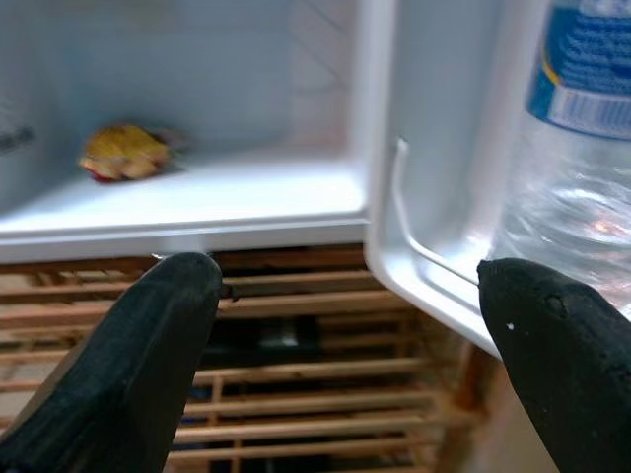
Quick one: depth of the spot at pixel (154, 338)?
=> 63 mm
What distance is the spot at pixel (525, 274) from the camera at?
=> 81 mm
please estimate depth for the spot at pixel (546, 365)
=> 74 mm
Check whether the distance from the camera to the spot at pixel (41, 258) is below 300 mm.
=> no
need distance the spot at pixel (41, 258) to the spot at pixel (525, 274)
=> 397 mm
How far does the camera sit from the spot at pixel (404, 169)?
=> 188 mm
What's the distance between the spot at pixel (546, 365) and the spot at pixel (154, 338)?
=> 70 mm
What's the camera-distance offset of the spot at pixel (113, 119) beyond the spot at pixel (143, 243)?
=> 133 mm
